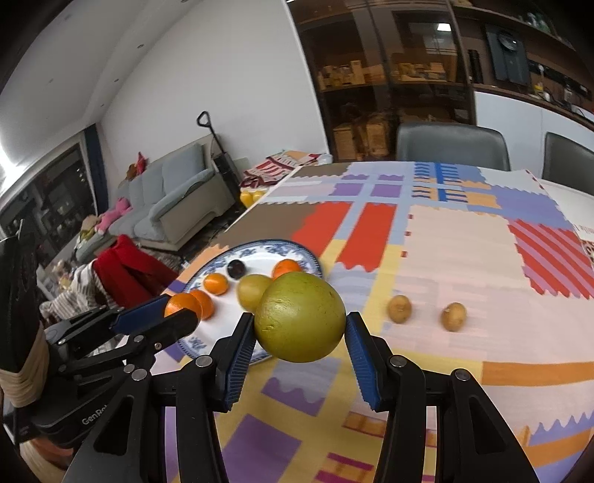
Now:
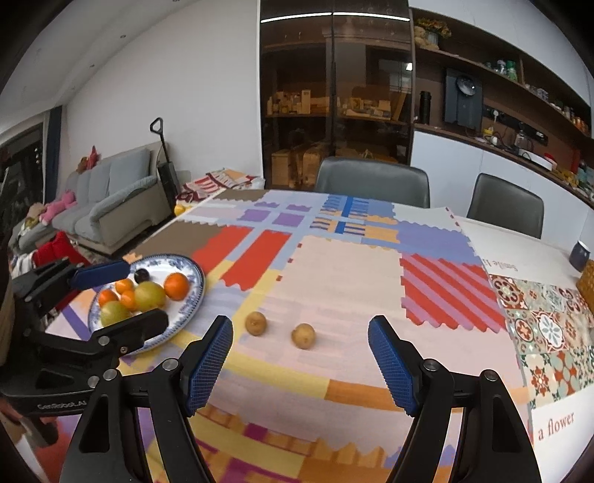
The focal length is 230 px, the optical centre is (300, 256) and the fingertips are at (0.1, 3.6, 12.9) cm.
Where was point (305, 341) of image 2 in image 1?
[459, 323]
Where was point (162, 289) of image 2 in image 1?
[274, 281]
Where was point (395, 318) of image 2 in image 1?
[522, 289]
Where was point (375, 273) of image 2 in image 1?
[490, 242]
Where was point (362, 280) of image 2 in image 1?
[483, 250]
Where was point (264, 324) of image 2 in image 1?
[410, 308]
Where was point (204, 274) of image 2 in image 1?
[317, 258]
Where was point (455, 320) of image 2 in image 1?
[567, 287]
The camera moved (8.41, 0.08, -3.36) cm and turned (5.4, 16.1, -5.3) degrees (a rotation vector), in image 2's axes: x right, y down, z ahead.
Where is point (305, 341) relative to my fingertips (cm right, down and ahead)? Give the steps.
Same point in image 1: (459, 323)
Lens distortion: too large to triangulate
Depth ~ 23.1 cm
Right of the camera ~ 0.5 cm
Down from the camera ~ 9.0 cm
Offset = (right, down, depth) - fingertips = (0.5, 9.0, 23.1) - (0.1, 3.6, 12.9) = (0.4, 5.4, 10.2) cm
Would closing now pinch that exact spot? no
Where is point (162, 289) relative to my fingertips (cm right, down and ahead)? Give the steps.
Same point in image 1: (274, 281)
Lens distortion: too large to triangulate
Depth ~ 27.1 cm
Right of the camera ~ -18.9 cm
Down from the camera ~ 4.6 cm
Offset = (right, down, depth) - fingertips = (-18.9, 4.6, 27.1) - (0.1, 3.6, 12.9) = (-19.0, 1.0, 14.2) cm
Would closing now pinch that exact spot? no
